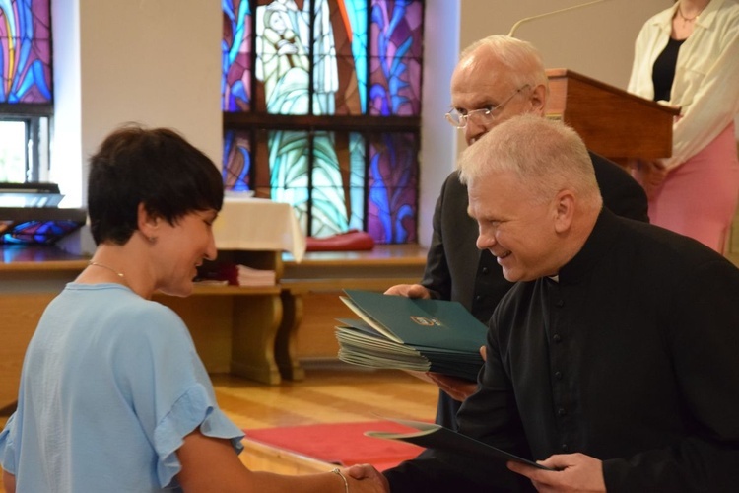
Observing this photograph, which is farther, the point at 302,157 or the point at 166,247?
the point at 302,157

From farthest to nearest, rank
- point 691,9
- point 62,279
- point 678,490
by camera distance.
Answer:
point 62,279, point 691,9, point 678,490

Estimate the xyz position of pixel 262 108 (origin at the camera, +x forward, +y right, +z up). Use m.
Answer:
(7.90, -0.73, 0.94)

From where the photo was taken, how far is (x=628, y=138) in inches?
171

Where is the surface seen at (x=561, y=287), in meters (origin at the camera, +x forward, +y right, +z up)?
(2.18, 0.36, -0.08)

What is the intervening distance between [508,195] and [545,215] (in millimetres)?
74

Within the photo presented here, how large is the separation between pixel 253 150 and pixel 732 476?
6.23 metres

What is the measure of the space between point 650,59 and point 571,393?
9.70 ft

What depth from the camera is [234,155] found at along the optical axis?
7867mm

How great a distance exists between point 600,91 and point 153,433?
9.20 feet

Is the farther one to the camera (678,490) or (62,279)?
(62,279)

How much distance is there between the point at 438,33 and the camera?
798 cm

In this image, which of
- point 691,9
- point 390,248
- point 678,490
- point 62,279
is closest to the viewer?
point 678,490

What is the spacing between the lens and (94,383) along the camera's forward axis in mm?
1835

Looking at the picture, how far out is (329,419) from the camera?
577 cm

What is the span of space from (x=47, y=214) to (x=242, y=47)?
192 cm

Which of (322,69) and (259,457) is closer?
(259,457)

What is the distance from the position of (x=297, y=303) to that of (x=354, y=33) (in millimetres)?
2190

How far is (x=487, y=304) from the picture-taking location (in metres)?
3.01

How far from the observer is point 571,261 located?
7.02 feet

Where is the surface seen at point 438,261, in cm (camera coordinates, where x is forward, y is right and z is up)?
(325, 20, -4)

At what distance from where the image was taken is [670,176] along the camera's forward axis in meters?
4.79

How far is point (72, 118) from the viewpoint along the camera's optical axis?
704 cm
